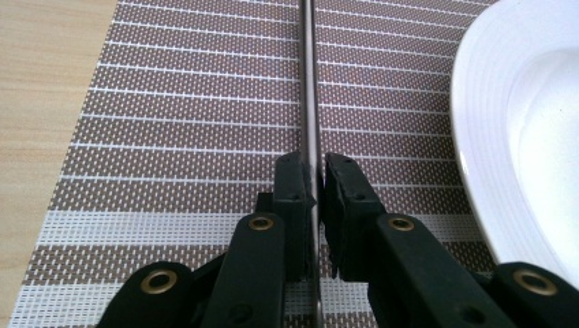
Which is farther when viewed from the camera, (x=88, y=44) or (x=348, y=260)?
(x=88, y=44)

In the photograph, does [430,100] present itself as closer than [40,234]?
No

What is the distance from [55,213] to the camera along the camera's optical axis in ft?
0.319

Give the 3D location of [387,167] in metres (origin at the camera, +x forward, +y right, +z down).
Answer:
(0.126, 0.041, 0.001)

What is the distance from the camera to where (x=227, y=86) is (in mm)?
130

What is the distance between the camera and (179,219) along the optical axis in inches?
4.05

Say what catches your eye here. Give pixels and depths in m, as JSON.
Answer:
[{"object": "slim silver metal knife", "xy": [310, 103], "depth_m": 0.117}]

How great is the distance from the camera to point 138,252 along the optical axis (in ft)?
0.316

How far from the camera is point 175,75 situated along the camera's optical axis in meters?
0.128

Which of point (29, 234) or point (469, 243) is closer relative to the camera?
point (29, 234)

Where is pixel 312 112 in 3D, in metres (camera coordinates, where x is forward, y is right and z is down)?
(0.112, 0.008, -0.019)

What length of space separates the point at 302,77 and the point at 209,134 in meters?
0.046

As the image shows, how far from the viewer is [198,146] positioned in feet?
0.379

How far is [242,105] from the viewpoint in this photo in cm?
12.7

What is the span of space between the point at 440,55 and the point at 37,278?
199mm

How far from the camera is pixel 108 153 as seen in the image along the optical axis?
10.9cm

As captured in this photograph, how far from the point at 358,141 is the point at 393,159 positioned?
17mm

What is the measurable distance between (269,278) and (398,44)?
0.150 metres
